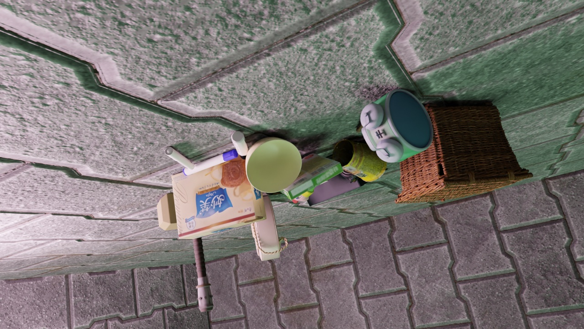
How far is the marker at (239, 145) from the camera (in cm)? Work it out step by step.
Edges: (235, 131), (245, 156)
Real span across the view ≈ 5.6 cm
Span in the image = √((245 − 235)² + (156 − 131)²) = 27 px
Focal length ≈ 420 px
Depth = focal length × real span / span in the image = 420 × 5.6 / 27 = 87.1 cm
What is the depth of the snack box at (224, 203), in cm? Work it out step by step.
Edges: (176, 217), (262, 194)
Real span across the view ≈ 20.3 cm
Span in the image = √((262 − 176)² + (217 − 194)²) = 89 px
Depth = focal length × real span / span in the image = 420 × 20.3 / 89 = 95.8 cm
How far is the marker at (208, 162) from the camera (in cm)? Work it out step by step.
Edges: (183, 172), (237, 152)
Real span across the view ≈ 12.8 cm
Span in the image = √((237 − 183)² + (172 − 152)²) = 58 px
Depth = focal length × real span / span in the image = 420 × 12.8 / 58 = 92.7 cm
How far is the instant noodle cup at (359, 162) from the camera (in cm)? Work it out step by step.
Edges: (334, 146), (384, 171)
Real span across the view ≈ 13.5 cm
Span in the image = √((384 − 334)² + (171 − 146)²) = 56 px
Depth = focal length × real span / span in the image = 420 × 13.5 / 56 = 101.2 cm
